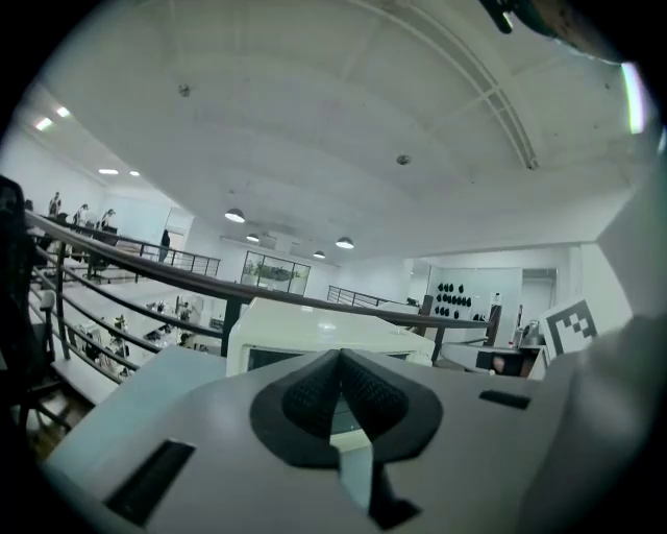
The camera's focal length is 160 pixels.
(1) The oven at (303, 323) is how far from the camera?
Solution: approx. 281 millimetres
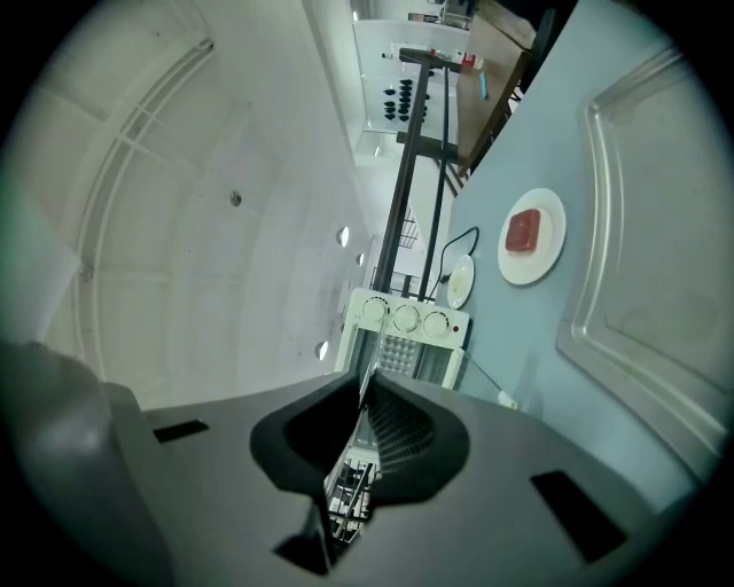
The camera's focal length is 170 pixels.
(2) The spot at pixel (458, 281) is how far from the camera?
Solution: approx. 441 millimetres
